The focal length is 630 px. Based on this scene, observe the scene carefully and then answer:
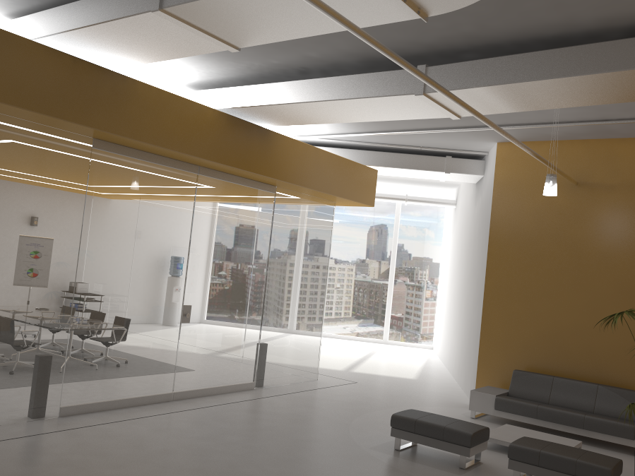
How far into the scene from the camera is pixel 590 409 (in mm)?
9028

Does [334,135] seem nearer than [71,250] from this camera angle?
No

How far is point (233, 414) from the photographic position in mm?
8265

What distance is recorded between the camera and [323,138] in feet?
39.2

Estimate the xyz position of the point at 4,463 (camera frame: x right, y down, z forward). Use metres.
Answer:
(-2.79, 2.01, 5.60)

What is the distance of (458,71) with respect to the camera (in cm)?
654

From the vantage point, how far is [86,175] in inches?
291

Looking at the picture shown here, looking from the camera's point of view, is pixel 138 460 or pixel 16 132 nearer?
pixel 138 460

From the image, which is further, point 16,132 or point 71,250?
point 71,250

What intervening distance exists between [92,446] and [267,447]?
1828 mm

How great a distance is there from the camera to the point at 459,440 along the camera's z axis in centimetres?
685

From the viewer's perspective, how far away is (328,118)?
8.37 m

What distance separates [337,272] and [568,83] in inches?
524

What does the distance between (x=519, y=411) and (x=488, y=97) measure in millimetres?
4779

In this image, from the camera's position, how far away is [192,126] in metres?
8.01

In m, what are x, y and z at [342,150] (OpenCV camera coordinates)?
(0.50, -1.70, 12.21)

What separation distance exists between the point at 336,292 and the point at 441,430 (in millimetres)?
12000

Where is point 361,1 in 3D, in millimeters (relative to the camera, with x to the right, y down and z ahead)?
(345, -1835, 4843)

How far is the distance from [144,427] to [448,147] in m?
7.34

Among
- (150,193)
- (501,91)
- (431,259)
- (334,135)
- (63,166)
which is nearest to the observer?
(501,91)

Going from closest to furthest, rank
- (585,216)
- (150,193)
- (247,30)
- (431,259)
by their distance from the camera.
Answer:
1. (247,30)
2. (150,193)
3. (585,216)
4. (431,259)

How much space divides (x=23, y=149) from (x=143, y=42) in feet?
5.89

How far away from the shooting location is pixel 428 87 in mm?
6725
